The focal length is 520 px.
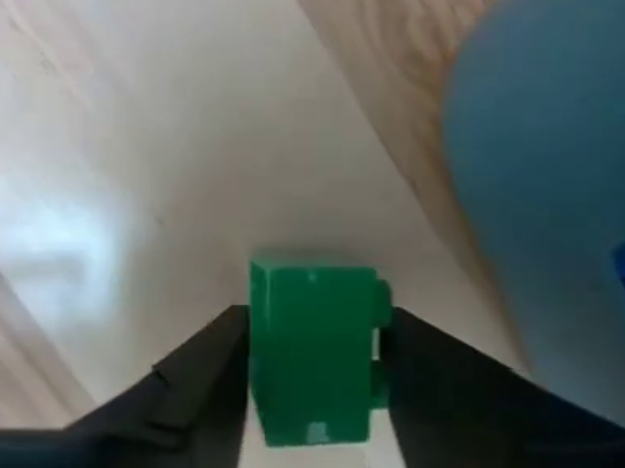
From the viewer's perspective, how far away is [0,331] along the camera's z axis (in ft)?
0.351

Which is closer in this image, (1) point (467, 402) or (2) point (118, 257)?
(1) point (467, 402)

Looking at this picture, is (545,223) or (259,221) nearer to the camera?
(545,223)

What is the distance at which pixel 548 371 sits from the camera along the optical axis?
114 millimetres

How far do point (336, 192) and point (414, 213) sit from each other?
2.0 centimetres

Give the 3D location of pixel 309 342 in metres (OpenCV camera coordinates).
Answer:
(-0.001, 0.019, 0.090)

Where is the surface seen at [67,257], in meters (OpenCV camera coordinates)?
(-0.053, 0.005, 0.109)

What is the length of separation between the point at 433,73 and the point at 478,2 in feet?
0.066

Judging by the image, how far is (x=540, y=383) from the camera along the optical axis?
0.123 meters

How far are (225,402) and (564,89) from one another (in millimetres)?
61

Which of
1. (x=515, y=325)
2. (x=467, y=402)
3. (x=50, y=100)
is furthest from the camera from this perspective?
(x=515, y=325)

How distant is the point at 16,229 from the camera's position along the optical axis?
10.6 cm

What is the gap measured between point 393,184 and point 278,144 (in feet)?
0.094

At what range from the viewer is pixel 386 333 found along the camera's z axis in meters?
0.100

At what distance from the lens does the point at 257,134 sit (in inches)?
4.61

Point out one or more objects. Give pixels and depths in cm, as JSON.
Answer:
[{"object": "small green block", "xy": [312, 346], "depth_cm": 9.0}]

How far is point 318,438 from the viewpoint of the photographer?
9.1 cm

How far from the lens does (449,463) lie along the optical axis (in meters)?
0.079
